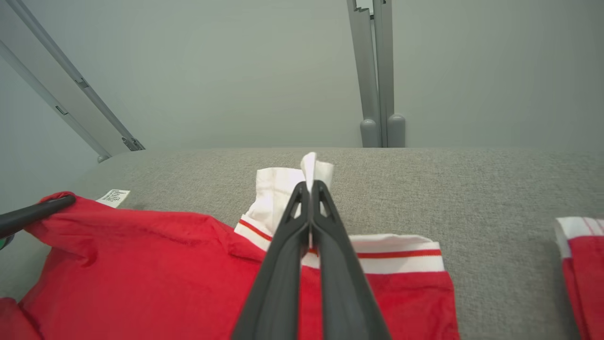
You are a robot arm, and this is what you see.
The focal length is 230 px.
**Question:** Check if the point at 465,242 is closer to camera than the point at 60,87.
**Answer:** Yes.

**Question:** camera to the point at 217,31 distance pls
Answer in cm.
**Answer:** About 47.6 centimeters.

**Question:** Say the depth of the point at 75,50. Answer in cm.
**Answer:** About 57.8 centimeters.

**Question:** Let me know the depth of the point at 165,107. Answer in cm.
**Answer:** About 65.1 centimeters.

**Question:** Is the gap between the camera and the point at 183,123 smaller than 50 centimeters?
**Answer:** No.

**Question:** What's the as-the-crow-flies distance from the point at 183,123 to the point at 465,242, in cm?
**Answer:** About 71.5 centimeters.

